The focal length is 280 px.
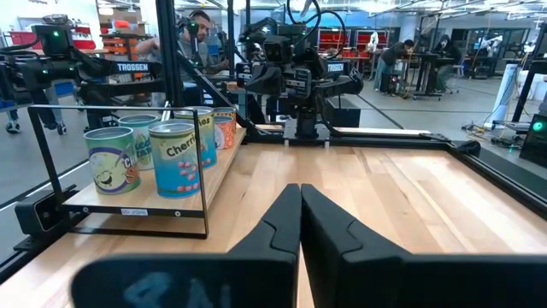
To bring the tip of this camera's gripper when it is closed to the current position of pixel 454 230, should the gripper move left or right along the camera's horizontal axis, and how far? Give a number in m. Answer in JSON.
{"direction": "right", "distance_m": 0.254}

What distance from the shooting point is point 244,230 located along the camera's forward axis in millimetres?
398

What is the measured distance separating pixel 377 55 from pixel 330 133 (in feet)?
17.482

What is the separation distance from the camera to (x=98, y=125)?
792mm

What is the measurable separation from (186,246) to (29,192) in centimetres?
257.2

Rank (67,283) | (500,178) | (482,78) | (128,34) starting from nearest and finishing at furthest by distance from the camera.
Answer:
(67,283) < (500,178) < (128,34) < (482,78)

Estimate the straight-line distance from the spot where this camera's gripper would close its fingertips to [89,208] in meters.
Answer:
0.380

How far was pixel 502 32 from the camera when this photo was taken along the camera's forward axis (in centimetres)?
489.4

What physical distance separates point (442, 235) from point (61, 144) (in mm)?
3925

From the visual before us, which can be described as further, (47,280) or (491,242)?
(491,242)

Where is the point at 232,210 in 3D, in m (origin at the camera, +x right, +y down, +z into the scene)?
(-0.066, 0.093, 0.448)

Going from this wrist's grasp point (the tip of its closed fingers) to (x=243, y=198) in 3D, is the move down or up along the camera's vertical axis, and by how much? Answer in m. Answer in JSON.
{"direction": "down", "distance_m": 0.062}

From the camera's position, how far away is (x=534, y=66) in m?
3.451

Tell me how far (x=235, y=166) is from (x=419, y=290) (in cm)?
58.5

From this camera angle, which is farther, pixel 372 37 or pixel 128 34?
pixel 372 37

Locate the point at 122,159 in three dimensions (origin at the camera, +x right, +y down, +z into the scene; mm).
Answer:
(-216, 10, 395)

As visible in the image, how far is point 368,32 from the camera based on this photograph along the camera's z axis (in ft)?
17.158

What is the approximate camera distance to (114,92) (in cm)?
81.8

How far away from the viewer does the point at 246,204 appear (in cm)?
46.2

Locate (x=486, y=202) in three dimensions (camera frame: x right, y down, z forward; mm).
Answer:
(370, 86, 473)

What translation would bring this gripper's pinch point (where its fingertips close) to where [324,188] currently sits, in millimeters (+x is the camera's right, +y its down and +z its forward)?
(86, 49, 411)

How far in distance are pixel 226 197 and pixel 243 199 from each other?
30 mm

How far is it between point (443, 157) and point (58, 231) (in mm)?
778

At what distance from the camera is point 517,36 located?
480.0 cm

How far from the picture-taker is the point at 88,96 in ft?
2.547

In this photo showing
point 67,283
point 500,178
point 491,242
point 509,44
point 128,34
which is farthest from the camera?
point 509,44

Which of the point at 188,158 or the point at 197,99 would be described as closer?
the point at 188,158
